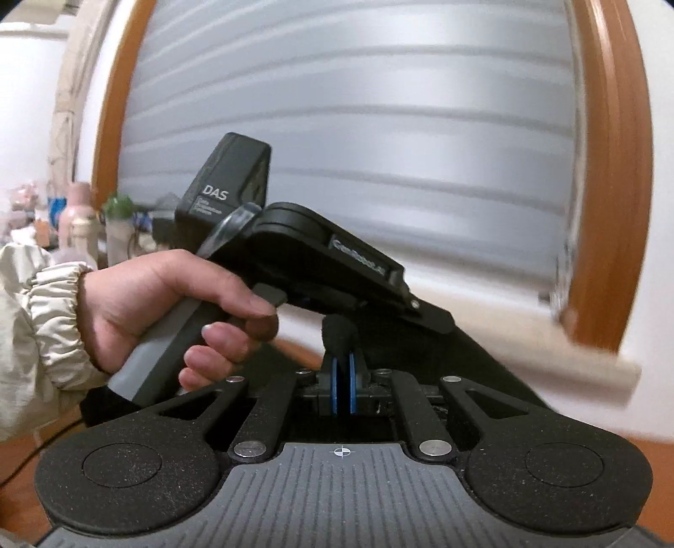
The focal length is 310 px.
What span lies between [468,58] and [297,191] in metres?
0.397

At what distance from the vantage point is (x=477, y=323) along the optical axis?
0.353m

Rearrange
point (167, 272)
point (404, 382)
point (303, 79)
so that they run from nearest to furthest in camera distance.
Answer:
1. point (404, 382)
2. point (167, 272)
3. point (303, 79)

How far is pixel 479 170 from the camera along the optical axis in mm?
427

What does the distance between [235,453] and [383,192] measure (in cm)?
49.6

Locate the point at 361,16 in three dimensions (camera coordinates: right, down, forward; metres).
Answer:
(0.041, -0.515, 0.452)

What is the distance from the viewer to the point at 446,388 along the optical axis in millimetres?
86

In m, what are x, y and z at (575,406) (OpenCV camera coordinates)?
(0.331, 0.174, 0.330)

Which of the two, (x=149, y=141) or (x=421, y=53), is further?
(x=149, y=141)

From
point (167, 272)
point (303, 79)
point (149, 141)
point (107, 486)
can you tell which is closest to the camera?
point (107, 486)

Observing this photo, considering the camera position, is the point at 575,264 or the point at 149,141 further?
the point at 149,141

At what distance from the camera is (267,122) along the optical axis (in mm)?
590

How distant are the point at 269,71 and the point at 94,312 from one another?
633 mm

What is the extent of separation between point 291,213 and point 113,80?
1.295 m

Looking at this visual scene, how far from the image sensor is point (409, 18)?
41.6 centimetres

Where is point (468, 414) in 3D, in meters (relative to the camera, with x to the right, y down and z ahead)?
(0.032, 0.033, 0.069)

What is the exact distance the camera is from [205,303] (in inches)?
6.85

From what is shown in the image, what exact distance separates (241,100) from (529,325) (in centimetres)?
71.4

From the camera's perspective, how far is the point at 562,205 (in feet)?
1.223

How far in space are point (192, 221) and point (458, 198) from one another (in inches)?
15.71

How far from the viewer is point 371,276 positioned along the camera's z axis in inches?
6.65

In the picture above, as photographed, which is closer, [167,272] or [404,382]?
[404,382]

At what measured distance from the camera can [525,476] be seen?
44mm
